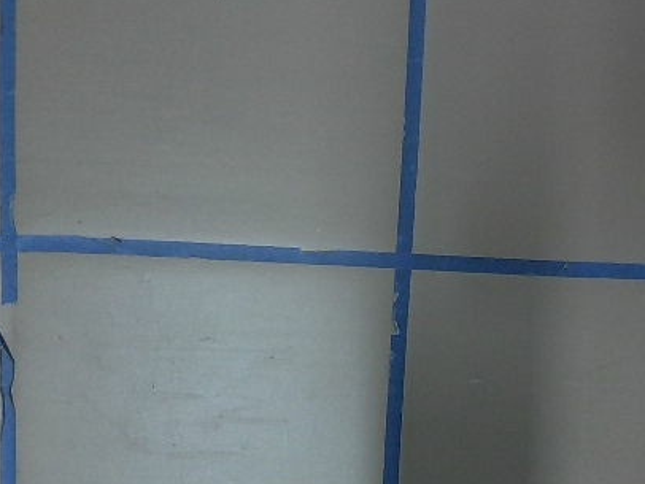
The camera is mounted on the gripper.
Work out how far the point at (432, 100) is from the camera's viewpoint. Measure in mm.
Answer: I'd say 448 millimetres.
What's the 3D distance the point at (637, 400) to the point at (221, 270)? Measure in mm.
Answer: Roughly 277 millimetres in a straight line.
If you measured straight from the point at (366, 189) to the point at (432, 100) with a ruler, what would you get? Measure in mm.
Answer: Looks like 67 millimetres.
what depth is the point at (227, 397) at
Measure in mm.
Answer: Estimated at 466 millimetres.
